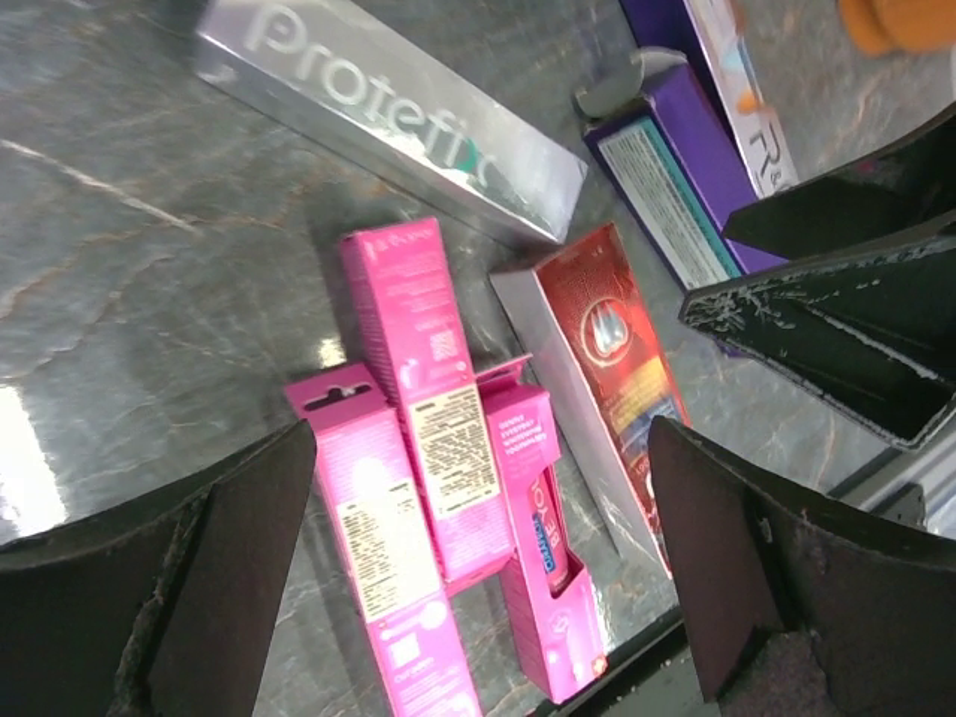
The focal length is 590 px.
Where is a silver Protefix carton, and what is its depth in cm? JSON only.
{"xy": [314, 63], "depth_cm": 21.7}
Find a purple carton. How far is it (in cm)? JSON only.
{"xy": [672, 163], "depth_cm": 31.1}
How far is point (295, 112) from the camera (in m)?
0.231
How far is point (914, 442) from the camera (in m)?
0.170
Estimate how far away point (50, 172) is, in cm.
20.8
